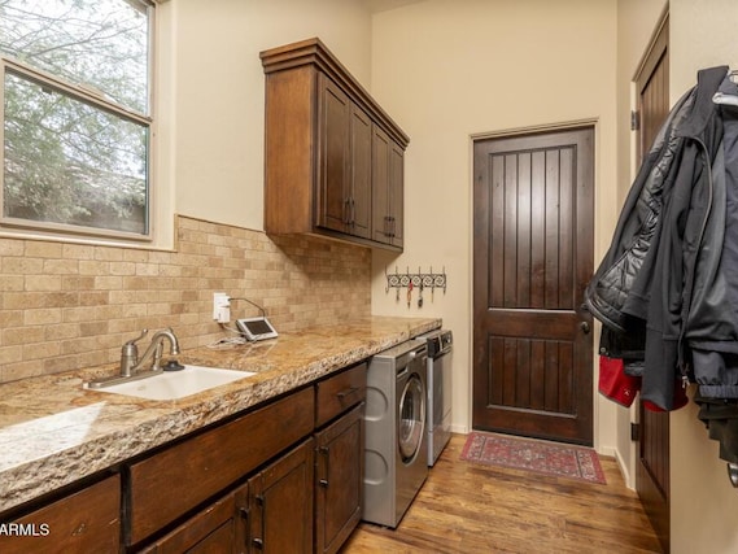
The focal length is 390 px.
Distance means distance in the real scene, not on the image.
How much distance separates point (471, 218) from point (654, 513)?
2.18m

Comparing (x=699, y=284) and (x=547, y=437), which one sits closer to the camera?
(x=699, y=284)

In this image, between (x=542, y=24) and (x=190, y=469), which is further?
(x=542, y=24)

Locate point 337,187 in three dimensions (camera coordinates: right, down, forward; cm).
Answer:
(-19, -53, 231)

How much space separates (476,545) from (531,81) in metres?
3.16

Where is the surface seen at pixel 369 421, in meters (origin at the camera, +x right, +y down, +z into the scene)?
(0.00, 0.71, 1.92)

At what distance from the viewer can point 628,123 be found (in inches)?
95.3

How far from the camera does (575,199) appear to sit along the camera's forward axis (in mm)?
2947

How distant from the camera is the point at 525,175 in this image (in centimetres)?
309

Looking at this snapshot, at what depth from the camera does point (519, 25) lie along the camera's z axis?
3080mm

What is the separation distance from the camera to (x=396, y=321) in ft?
9.90

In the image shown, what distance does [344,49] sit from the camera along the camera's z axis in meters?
3.13

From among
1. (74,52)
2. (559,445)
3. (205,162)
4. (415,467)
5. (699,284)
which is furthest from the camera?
(559,445)

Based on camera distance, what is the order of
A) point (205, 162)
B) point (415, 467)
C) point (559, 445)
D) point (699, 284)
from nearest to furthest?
1. point (699, 284)
2. point (205, 162)
3. point (415, 467)
4. point (559, 445)

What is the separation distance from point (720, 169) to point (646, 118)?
4.79 ft

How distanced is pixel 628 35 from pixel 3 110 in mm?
3228

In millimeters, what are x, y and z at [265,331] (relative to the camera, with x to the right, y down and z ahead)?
(-546, 287, 2048)

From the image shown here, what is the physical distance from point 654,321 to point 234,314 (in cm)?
173

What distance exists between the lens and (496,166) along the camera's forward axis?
318 cm

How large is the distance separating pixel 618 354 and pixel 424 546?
127 cm

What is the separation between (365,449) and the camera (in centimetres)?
190

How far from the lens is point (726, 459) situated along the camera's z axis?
0.98 metres

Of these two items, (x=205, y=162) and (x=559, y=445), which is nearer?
(x=205, y=162)
